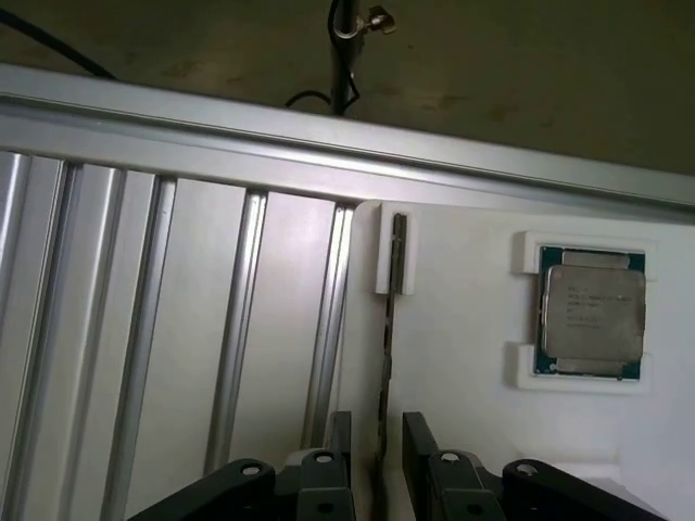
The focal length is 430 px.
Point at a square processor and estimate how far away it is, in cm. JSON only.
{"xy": [593, 320], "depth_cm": 17.2}
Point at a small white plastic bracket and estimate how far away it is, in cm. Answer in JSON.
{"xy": [382, 261], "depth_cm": 16.1}
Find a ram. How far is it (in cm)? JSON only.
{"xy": [383, 358], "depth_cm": 17.5}
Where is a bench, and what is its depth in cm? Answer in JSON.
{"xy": [196, 326], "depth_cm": 18.5}
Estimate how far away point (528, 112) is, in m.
1.106
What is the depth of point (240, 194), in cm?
18.8
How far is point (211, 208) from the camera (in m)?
0.187
